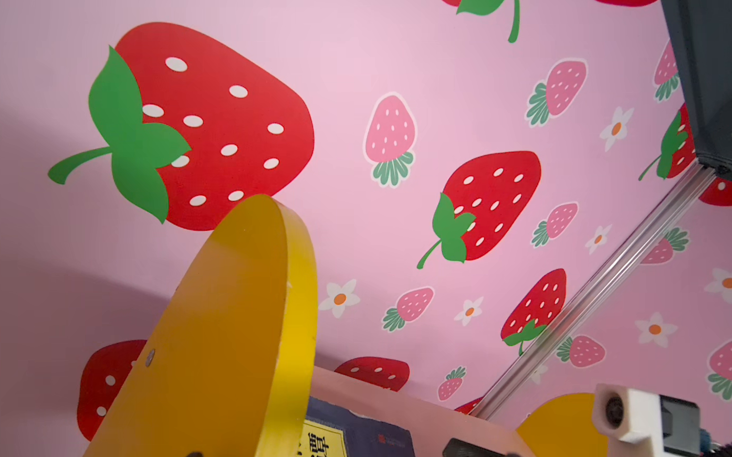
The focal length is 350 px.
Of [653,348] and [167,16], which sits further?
[653,348]

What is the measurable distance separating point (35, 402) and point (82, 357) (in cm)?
7.2

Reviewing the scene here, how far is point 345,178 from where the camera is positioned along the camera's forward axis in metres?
0.416

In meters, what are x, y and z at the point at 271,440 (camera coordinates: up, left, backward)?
(-0.051, 0.024, -0.083)

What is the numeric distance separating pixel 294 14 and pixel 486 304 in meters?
0.533

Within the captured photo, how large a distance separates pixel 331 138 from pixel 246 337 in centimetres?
30.1

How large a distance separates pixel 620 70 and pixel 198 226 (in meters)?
0.588

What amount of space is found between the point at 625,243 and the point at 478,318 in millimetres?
366

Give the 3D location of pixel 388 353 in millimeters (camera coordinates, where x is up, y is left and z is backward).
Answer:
(-207, -38, -595)

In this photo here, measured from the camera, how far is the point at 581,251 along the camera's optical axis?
2.304ft

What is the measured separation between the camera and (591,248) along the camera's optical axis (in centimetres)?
71.3

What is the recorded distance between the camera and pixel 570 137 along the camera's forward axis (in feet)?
1.788

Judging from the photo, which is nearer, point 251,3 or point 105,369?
point 251,3

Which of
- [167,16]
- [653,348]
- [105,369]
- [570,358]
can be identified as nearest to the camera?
[167,16]

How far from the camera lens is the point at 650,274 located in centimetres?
72.1

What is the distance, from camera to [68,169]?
0.968 feet

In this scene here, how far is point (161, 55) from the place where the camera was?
295 mm

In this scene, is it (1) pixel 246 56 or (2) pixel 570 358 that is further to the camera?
(2) pixel 570 358

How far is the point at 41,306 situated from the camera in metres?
0.326

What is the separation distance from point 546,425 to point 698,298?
15.61 inches

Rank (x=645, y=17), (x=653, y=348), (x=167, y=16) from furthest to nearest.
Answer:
(x=653, y=348), (x=645, y=17), (x=167, y=16)

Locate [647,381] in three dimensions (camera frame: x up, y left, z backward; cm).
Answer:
(-27.2, -53.3, -65.1)

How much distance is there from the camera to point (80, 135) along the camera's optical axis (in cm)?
29.0
